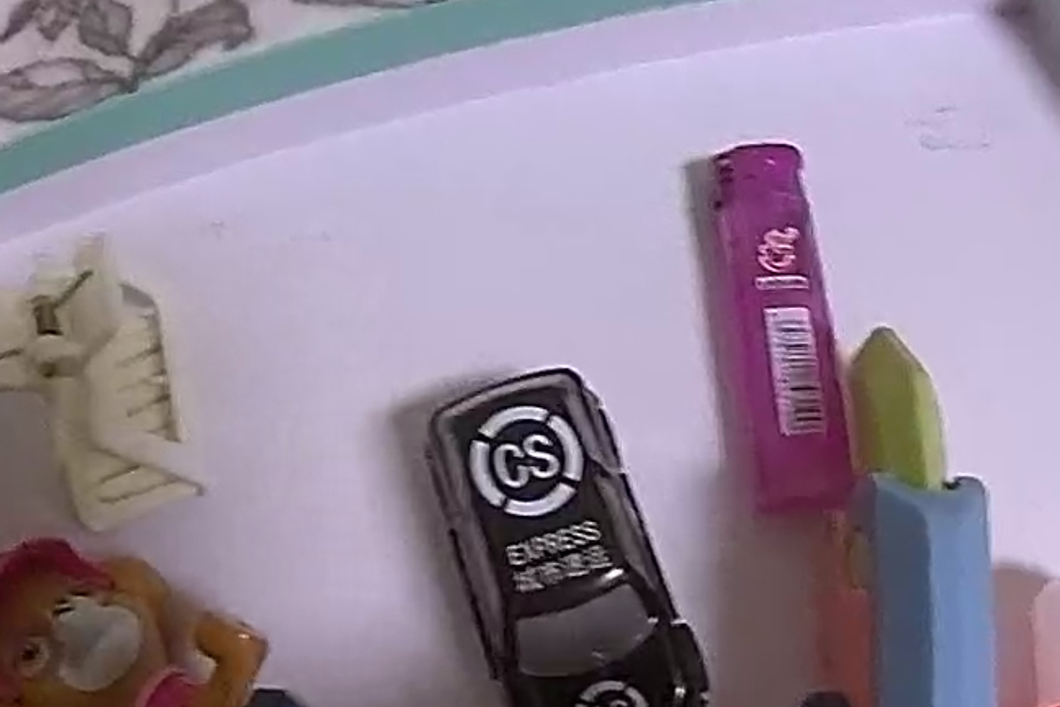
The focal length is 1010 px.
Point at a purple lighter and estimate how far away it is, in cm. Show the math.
Position in the image: (772, 321)
Endpoints: (719, 341), (830, 321)
Size in the image = sqrt((830 - 719)^2 + (341 - 321)^2) = 113 px
True size: about 2.1 cm
Distance from the camera = focal length * true size / size in the image = 1010 * 2.1 / 113 = 18.8 cm
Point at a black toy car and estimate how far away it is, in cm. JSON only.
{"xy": [560, 570], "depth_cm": 15.0}
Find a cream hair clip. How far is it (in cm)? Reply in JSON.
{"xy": [85, 388], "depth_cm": 16.4}
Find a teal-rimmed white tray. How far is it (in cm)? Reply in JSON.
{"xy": [462, 18], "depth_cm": 20.2}
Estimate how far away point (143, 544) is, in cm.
18.8
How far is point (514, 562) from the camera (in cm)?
15.2
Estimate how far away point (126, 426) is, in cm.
17.5
